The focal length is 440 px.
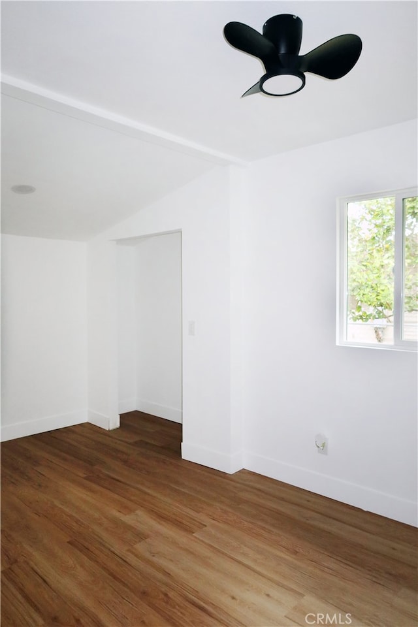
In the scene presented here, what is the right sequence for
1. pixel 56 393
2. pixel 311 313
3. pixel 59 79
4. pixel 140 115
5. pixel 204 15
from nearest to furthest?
pixel 204 15
pixel 59 79
pixel 140 115
pixel 311 313
pixel 56 393

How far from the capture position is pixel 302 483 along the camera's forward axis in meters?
3.31

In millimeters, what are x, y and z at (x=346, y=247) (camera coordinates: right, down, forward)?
(967, -462, 3102)

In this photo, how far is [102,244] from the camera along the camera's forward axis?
16.0 ft

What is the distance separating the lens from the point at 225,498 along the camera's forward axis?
3.18 meters

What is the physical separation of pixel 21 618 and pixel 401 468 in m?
2.27

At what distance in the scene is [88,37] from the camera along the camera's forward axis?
1.86 metres

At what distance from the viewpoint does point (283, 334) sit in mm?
3416

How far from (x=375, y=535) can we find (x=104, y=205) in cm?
337

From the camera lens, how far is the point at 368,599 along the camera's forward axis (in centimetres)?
212

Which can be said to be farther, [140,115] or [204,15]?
[140,115]

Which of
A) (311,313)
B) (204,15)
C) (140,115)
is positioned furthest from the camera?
(311,313)

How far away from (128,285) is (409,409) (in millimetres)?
3674

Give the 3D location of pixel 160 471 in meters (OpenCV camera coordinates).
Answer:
(-0.40, 1.32, 3.68)

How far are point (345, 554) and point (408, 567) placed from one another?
1.06 feet

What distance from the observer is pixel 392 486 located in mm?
2850

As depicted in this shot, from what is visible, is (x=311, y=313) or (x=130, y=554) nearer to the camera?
(x=130, y=554)

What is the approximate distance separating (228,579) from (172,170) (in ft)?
9.42

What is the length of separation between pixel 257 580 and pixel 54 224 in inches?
138

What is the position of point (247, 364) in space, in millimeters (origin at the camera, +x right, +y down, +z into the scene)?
(322, 425, 3658)

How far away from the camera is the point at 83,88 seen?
7.54 ft

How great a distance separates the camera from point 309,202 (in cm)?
323

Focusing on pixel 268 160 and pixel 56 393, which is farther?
pixel 56 393
